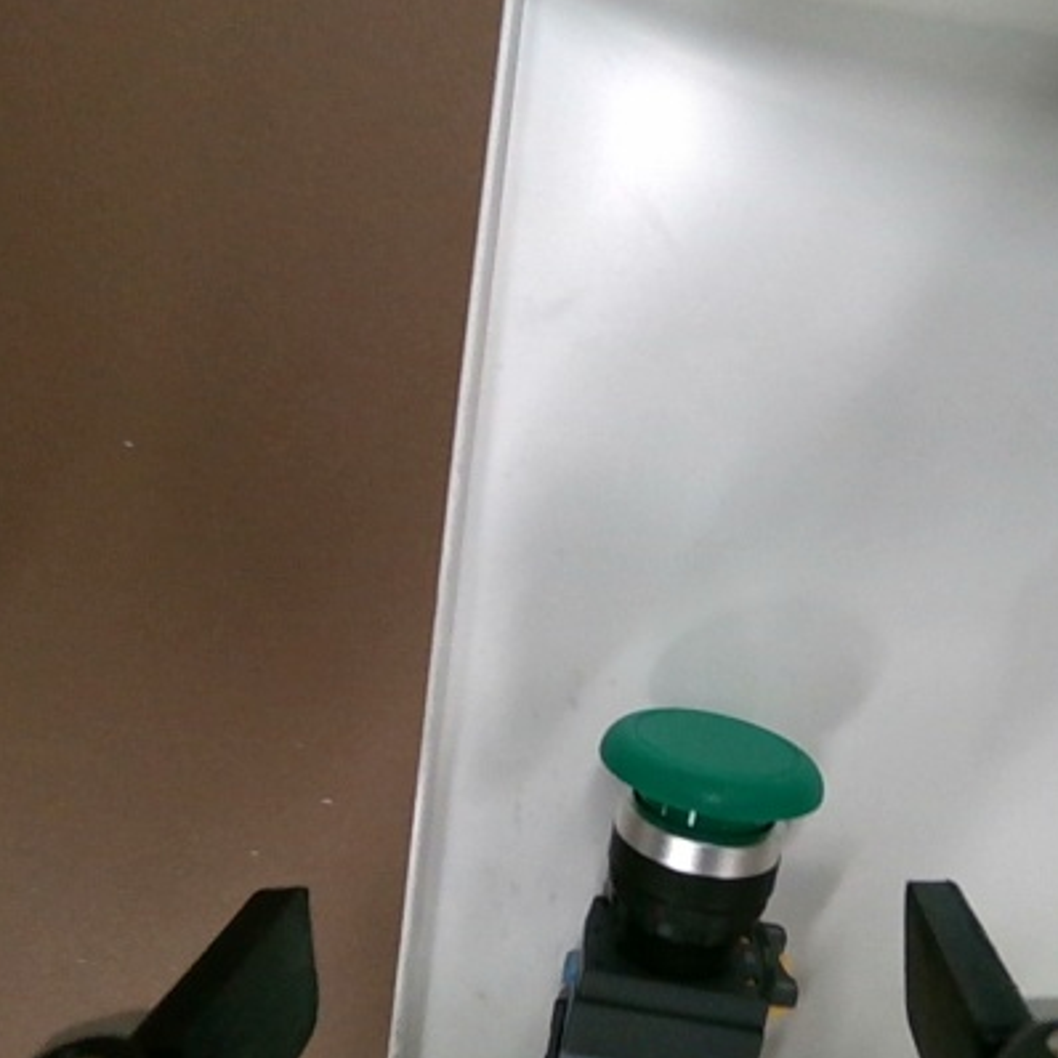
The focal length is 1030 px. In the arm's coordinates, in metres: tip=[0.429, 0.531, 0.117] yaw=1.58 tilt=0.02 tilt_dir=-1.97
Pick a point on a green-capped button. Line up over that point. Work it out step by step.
Green-capped button: at (713, 777)
Going straight down, the gripper lands at: (611, 882)
Error right in the picture ≈ 0.017 m
Error up in the picture ≈ 0.020 m
Picture right, in the arm's axes = (cos(yaw), sin(yaw)) = (cos(1.58), sin(1.58)) = (-0.009, 1.000)
Picture up, in the arm's axes = (-sin(yaw), cos(yaw)) = (-1.000, -0.009)
Move = error right × picture right + error up × picture up = 0.017 × (-0.009, 1.000) + 0.020 × (-1.000, -0.009) = (-0.020, 0.017) m
Goal = tip + move = (0.429, 0.531) + (-0.020, 0.017) = (0.409, 0.548) m
Length of the move = √((-0.020)² + 0.017²) = 0.026 m
Lined up before moving (within 0.02 m)? 0.026 ≥ 0.02, so no
